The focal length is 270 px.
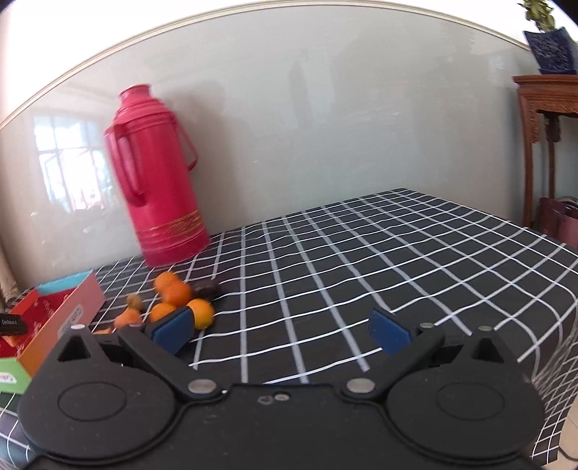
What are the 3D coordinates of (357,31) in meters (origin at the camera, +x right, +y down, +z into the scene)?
(0.187, -0.538, 0.496)

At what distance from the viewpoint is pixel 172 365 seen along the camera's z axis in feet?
0.21

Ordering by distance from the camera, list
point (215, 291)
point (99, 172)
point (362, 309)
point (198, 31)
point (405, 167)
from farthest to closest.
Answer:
1. point (405, 167)
2. point (99, 172)
3. point (198, 31)
4. point (215, 291)
5. point (362, 309)

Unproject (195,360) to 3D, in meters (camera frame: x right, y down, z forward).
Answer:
(-0.079, 0.104, 0.220)

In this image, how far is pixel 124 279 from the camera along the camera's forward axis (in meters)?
0.45

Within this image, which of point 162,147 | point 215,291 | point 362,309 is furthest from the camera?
point 162,147

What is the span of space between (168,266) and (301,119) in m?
0.42

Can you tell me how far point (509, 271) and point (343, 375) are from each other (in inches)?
8.53

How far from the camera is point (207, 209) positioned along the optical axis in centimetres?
58.7

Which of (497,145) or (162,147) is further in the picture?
(497,145)

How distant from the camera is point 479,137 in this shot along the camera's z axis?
626 millimetres

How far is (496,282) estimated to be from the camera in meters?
0.21

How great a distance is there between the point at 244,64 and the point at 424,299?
0.57 metres

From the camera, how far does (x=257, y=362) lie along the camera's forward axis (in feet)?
0.68

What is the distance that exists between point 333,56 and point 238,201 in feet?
1.38

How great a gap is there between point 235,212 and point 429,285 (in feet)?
1.49

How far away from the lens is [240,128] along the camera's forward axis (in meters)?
0.54

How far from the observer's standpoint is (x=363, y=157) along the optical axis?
60.1 cm

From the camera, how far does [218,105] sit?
521 mm

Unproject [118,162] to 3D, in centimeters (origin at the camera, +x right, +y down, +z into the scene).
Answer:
(-27.2, -13.8, 36.9)

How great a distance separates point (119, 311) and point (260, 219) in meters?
0.37

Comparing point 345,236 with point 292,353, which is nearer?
point 292,353

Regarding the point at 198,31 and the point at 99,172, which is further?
the point at 99,172
